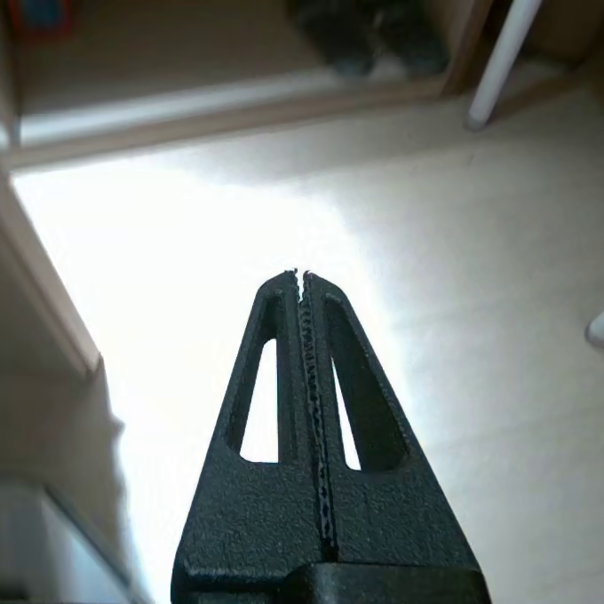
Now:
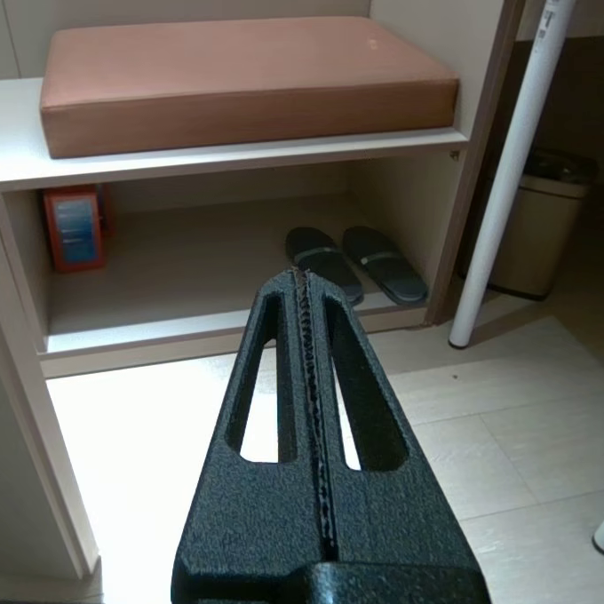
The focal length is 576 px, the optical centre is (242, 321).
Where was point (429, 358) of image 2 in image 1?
[443, 137]
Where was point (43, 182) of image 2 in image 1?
out of view
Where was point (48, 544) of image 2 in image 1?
[47, 346]
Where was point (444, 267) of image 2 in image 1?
[472, 28]
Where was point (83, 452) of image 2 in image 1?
[73, 250]
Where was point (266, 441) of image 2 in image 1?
[263, 234]
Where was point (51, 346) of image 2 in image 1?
[23, 133]
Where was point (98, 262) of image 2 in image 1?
[65, 26]
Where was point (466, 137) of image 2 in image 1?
out of view
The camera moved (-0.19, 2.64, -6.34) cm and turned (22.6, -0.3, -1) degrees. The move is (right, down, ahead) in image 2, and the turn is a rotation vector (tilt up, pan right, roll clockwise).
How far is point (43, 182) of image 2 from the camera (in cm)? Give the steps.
Same point in image 1: out of view, so can't triangulate
Depth by eye ≈ 88.0 cm
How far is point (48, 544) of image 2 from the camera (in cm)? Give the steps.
Same point in image 1: (47, 346)
Lens distortion: small
With the camera's turn undone = (47, 346) rotated by (-22.6, 0.3, 1) degrees = (28, 586)
Disparity in y = 586 - 544 = 42 px
Pixels from centre = 586 - 321 = 265 px
Depth = (focal length × move down - pixels from centre × move ahead) / disparity = (576 × 2.64 - 265 × (-6.34)) / 42 = (1520.64 - (-1680.1)) / 42 = 3200.74 / 42 = 76.2 cm
